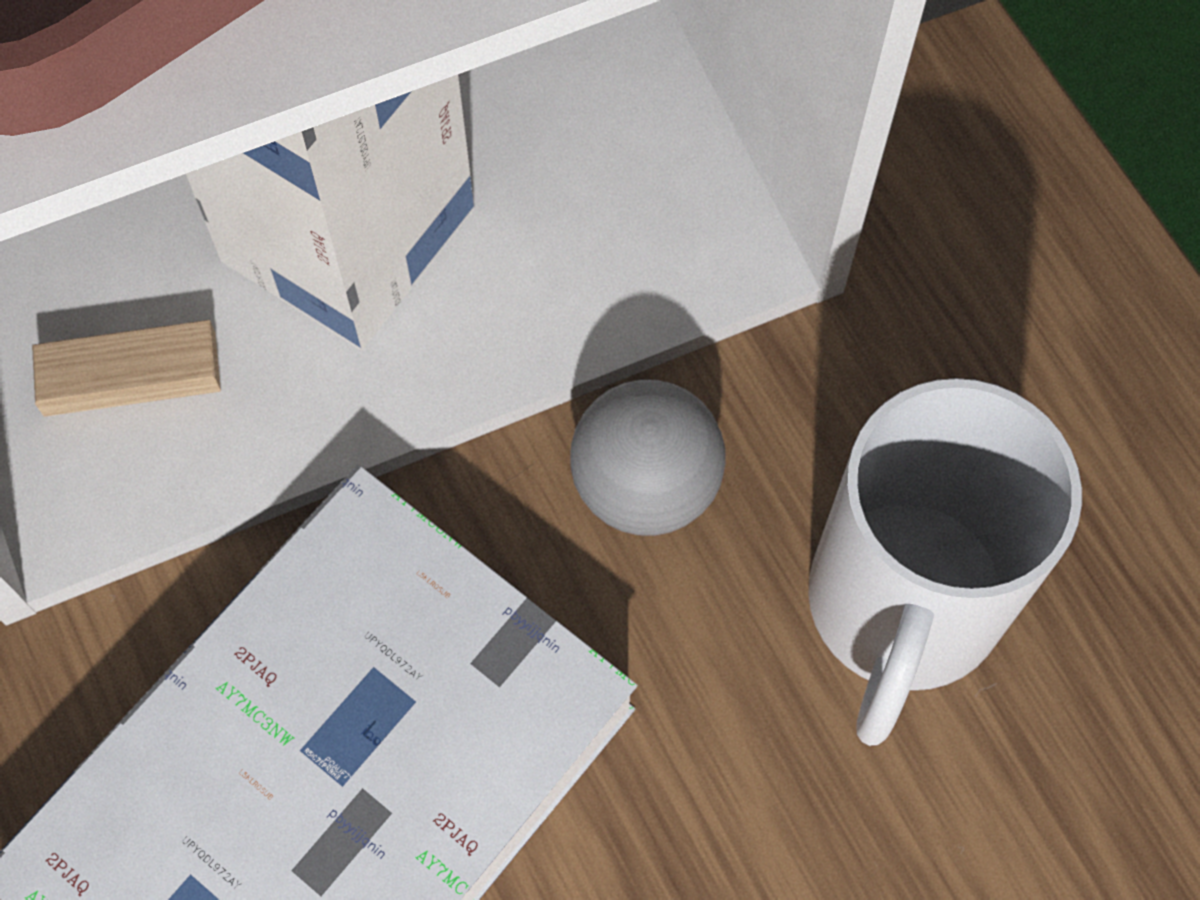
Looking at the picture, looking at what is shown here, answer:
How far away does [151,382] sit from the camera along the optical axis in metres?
0.693

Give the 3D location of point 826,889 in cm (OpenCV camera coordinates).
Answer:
(7.9, 15.4, 65.1)

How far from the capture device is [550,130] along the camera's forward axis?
749 mm

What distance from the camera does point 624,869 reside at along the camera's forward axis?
65.3 cm

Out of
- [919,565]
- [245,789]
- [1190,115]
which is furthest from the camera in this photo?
[1190,115]

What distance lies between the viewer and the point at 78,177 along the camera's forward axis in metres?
0.462

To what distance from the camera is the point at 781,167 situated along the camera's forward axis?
71.1 cm

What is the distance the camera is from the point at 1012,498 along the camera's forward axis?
2.117 feet

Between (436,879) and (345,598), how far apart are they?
10.3cm

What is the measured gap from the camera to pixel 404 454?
69.9 cm

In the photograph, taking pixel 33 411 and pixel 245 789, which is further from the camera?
pixel 33 411

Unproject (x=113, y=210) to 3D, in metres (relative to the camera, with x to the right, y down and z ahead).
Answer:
(-0.192, -0.095, 0.735)

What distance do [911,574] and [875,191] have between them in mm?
230

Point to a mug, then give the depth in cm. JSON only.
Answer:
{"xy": [949, 523], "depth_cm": 69.7}

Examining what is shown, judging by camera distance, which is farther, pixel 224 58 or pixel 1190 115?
pixel 1190 115

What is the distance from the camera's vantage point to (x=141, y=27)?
0.456 m

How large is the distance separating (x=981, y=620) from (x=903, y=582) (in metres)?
0.037

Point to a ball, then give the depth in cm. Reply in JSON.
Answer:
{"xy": [647, 457], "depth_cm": 65.1}

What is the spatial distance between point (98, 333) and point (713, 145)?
0.829 feet
